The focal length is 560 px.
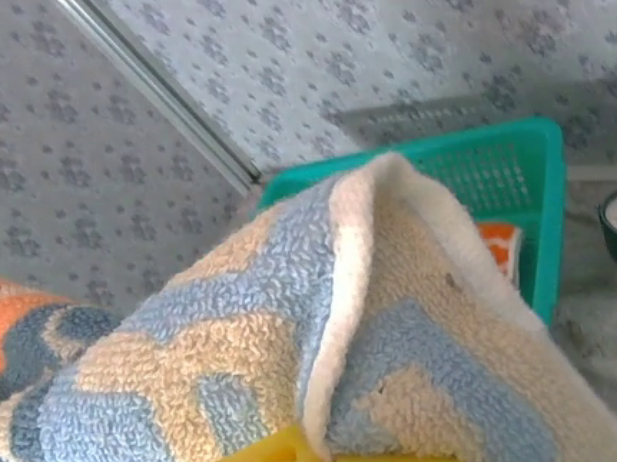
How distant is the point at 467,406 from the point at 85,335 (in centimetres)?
9.4

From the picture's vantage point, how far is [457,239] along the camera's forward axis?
8.9 centimetres

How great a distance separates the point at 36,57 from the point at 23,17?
4.9 cm

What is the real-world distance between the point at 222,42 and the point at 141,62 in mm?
161

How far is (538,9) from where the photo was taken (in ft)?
1.57

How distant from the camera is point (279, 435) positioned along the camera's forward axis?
0.277 ft

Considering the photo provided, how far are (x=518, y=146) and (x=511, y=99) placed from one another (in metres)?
0.07

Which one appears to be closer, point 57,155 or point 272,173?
point 57,155

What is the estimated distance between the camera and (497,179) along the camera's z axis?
22.62 inches

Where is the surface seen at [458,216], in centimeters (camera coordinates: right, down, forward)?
(2.4, -0.2, 8.9)

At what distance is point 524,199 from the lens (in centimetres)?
57.6

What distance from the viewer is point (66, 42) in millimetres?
751

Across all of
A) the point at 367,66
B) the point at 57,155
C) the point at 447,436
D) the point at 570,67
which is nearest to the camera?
the point at 447,436

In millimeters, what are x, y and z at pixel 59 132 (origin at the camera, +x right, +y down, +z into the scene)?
(-331, -131, 750)

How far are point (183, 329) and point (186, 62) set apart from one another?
2.485 feet

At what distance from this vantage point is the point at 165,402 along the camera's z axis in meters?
0.09

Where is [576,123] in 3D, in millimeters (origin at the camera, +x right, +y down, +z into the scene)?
(275, -110, 566)

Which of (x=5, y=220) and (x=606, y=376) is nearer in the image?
(x=606, y=376)

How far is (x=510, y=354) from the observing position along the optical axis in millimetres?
83

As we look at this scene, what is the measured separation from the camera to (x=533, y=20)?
492 mm

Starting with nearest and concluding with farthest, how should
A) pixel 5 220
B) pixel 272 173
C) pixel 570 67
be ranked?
pixel 570 67
pixel 5 220
pixel 272 173

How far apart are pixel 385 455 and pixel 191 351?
0.03 m
